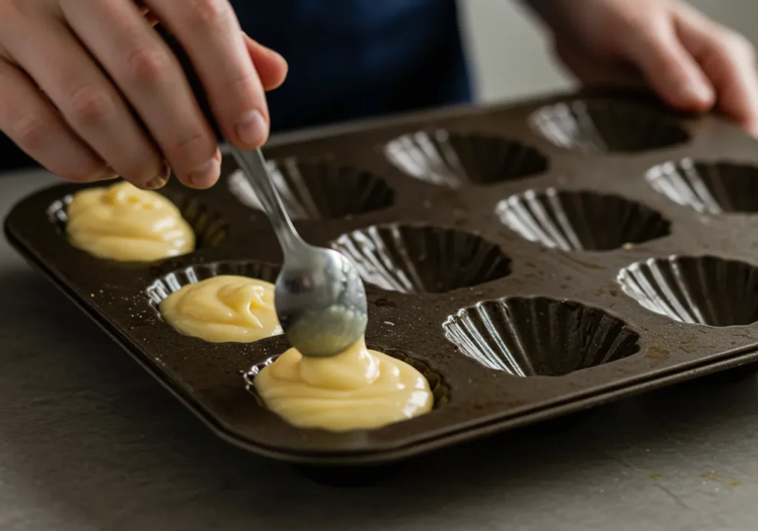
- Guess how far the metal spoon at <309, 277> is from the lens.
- 0.551 m.
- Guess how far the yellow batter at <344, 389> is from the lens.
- 0.548 m.
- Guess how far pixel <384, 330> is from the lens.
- 0.601 m.
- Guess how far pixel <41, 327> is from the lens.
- 0.676 m.
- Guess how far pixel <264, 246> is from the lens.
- 0.684 m.
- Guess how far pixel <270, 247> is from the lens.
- 0.682 m.
